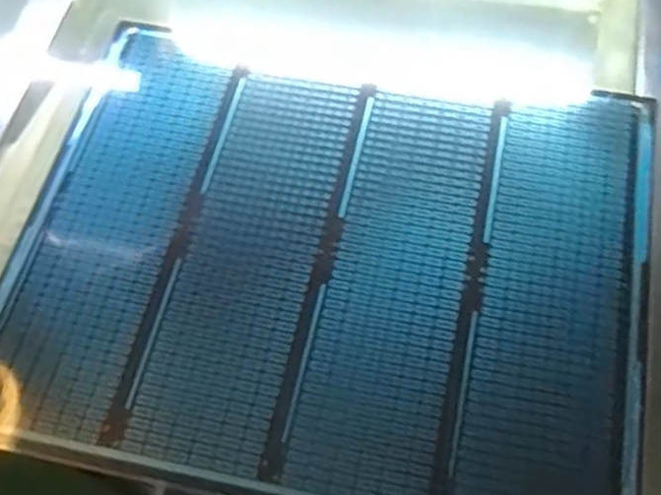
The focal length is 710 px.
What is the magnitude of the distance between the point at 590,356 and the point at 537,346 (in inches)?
1.33

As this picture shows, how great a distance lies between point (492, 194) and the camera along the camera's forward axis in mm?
516

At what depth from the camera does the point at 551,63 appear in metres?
0.596

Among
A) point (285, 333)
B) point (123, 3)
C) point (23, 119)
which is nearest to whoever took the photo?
point (285, 333)

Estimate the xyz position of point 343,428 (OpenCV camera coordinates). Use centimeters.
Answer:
(0.8, 11.4, 43.8)

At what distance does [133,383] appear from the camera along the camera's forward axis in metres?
0.461

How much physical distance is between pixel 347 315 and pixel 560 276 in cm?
14.7

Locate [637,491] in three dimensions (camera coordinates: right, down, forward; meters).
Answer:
(0.183, 0.146, 0.410)

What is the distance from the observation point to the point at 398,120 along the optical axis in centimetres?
55.6

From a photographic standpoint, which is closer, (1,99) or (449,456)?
(449,456)

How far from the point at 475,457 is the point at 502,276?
0.418ft

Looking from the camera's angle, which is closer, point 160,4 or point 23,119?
point 23,119

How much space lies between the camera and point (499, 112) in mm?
554

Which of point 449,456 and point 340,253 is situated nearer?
point 449,456

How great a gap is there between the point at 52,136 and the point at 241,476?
31.2 cm

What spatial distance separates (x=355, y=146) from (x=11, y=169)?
264 mm

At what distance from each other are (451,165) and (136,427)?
0.946 feet

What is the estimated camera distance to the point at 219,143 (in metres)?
0.555

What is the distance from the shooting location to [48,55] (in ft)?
1.979

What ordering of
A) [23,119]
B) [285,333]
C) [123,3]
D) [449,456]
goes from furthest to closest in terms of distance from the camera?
[123,3], [23,119], [285,333], [449,456]

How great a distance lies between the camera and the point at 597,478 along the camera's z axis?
0.412 metres

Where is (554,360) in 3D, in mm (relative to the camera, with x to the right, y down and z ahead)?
(144, 74, 452)

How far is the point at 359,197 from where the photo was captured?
0.523 m
